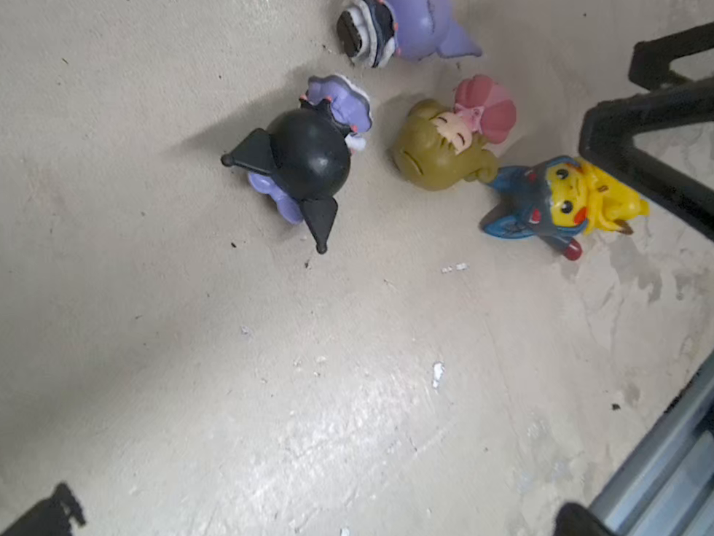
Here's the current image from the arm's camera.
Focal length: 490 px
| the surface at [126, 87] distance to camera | 18.6 cm. |
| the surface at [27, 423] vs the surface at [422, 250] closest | The surface at [27, 423]. |
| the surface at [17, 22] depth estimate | 17.0 cm. |
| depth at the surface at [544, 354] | 27.5 cm. |
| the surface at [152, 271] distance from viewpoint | 18.6 cm. |
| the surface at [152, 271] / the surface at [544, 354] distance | 20.5 cm. |
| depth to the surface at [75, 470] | 16.9 cm. |
